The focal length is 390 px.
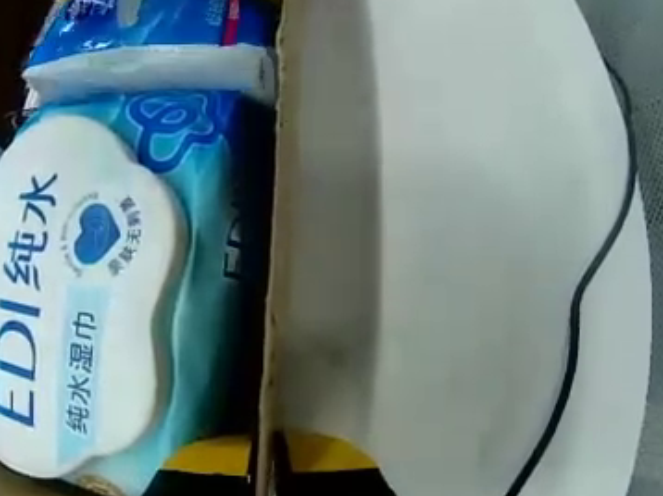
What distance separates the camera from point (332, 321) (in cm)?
14.2

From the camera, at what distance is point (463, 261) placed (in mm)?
148

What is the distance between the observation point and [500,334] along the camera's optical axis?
14.3 cm

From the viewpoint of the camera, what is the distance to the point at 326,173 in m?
0.15

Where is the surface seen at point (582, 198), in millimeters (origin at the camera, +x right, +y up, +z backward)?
(120, 23, -156)

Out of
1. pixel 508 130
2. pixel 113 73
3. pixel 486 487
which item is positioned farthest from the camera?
pixel 508 130

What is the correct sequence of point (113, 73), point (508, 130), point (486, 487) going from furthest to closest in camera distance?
point (508, 130) → point (486, 487) → point (113, 73)

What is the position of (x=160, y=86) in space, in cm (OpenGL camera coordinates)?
(-5.3, 5.3, -10.9)

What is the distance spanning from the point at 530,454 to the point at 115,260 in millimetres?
169

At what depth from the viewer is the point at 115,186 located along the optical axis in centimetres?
8.8

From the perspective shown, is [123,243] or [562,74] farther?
[562,74]

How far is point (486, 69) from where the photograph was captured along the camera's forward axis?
6.62 inches

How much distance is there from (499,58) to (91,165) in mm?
187

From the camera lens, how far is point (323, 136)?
0.514 ft

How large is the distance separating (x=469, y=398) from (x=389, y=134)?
0.11 meters

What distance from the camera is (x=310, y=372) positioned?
0.451ft

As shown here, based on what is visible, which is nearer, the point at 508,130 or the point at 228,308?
the point at 228,308

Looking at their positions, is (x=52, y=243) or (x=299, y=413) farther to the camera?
(x=299, y=413)

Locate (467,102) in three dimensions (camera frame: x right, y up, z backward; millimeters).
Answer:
(64, 65, -163)

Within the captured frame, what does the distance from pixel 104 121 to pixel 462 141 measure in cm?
13.8

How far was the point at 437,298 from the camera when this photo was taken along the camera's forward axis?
0.475ft

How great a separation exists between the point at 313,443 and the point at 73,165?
9.8cm

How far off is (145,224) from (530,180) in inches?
6.03
